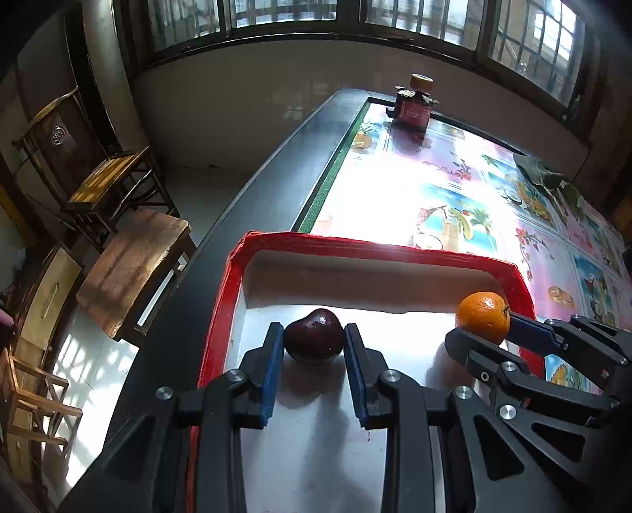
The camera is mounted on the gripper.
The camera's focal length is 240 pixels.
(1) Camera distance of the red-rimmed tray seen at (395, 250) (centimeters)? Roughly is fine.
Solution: Approximately 14 centimeters
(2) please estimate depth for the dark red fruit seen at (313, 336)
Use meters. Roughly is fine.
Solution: Approximately 0.11 meters
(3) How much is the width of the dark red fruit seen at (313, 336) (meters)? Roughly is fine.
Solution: Approximately 0.03 meters
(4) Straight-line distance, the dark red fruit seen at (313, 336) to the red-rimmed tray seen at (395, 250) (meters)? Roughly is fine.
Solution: Approximately 0.07 meters
